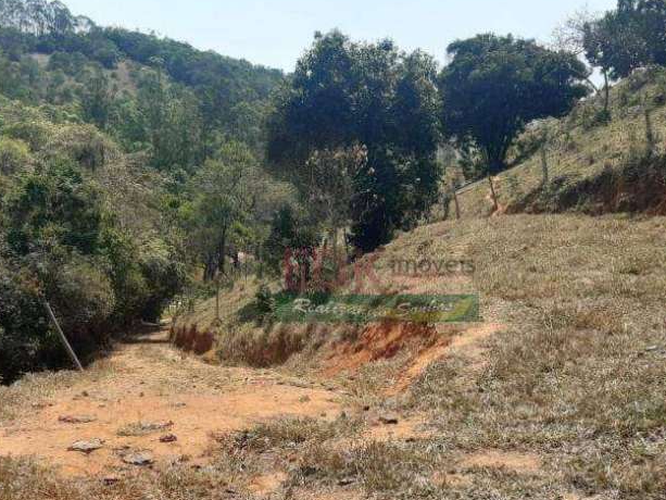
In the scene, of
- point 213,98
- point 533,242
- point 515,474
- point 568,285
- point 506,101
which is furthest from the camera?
point 213,98

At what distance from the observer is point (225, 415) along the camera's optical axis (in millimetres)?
9905

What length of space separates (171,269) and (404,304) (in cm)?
1899

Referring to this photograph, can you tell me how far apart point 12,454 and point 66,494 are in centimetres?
191

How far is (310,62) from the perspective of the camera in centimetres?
2552

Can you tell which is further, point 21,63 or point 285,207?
point 21,63

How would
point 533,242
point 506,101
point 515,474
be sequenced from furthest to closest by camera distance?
1. point 506,101
2. point 533,242
3. point 515,474

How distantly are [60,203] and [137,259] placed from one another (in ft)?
17.8

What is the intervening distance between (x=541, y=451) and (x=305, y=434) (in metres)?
3.36

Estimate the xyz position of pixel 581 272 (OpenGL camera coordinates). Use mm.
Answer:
(6017, -538, -14234)

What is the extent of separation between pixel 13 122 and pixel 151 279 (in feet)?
77.9

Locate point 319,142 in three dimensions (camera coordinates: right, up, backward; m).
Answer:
(-0.57, 4.64, -25.45)

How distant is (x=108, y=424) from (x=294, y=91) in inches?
735

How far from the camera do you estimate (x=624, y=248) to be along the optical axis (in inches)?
604

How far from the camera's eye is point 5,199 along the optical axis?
2198 centimetres

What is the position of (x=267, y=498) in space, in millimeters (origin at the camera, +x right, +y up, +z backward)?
(-732, -2786, -6627)

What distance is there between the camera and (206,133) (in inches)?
2469

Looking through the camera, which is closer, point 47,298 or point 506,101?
point 47,298

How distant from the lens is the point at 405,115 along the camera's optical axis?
2544 cm

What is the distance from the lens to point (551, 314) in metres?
11.9

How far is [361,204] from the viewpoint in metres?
25.2

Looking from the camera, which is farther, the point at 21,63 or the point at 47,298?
the point at 21,63

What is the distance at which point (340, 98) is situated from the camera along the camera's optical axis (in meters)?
24.7
